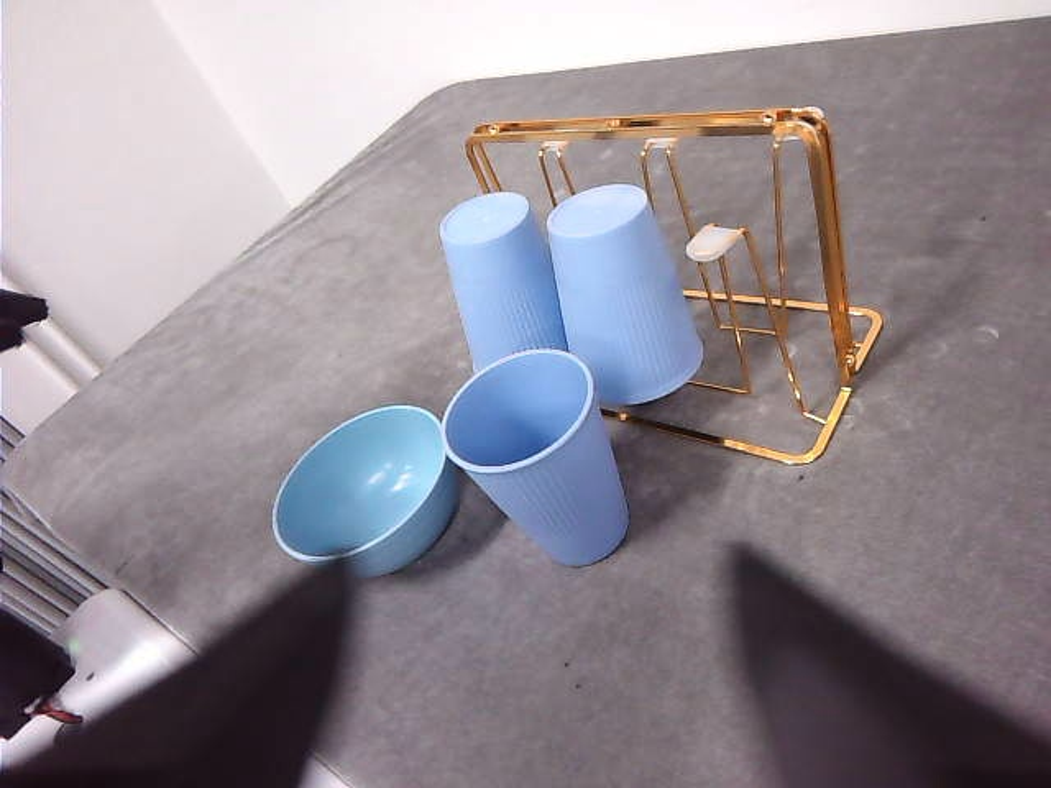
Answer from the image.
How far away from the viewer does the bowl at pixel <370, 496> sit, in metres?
approx. 0.509 m

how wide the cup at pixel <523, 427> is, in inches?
approx. 2.9 in

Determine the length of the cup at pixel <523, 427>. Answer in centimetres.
approx. 11.9 cm

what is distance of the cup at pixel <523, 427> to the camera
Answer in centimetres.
approx. 42.6 cm

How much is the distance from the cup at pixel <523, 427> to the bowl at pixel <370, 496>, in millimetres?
approx. 145 mm

